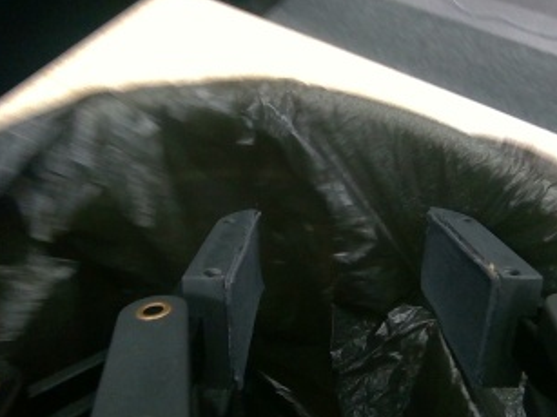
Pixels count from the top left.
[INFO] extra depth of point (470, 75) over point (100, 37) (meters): 0.78
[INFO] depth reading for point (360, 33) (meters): 1.39
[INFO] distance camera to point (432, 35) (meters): 1.35
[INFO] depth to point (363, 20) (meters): 1.43
